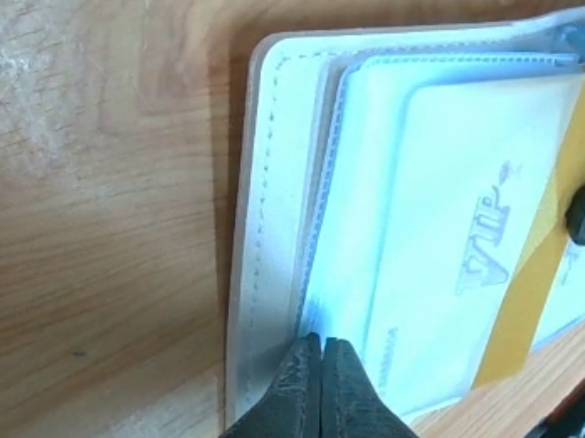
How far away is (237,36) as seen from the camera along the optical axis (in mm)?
116

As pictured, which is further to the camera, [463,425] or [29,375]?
[463,425]

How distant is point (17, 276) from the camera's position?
0.345ft

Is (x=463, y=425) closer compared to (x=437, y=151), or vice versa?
(x=437, y=151)

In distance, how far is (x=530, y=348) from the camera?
0.691 ft

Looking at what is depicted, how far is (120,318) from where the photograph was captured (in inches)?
4.70

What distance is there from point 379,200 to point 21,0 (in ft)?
0.226

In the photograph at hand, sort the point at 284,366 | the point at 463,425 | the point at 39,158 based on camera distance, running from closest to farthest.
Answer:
the point at 39,158 → the point at 284,366 → the point at 463,425

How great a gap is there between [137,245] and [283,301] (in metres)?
0.031

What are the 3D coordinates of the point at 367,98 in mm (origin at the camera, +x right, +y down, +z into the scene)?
(13, -20, 123)

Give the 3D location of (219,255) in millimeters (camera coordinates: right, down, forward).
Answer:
(-13, 7, 129)

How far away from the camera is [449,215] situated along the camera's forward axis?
5.81 inches

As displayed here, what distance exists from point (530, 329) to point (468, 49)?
9.0 centimetres

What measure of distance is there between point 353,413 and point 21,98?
0.061 m

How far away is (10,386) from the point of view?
0.110 meters

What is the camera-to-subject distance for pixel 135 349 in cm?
12.4

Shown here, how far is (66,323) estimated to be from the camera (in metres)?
0.113

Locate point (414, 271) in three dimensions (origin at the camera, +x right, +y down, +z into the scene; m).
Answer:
(0.025, 0.011, 0.149)

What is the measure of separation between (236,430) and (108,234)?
0.124 ft

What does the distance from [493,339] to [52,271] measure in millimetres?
114

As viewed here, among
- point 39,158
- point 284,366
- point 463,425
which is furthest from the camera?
point 463,425

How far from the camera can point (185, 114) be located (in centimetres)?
11.5

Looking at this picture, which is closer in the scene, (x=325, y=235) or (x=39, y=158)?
(x=39, y=158)
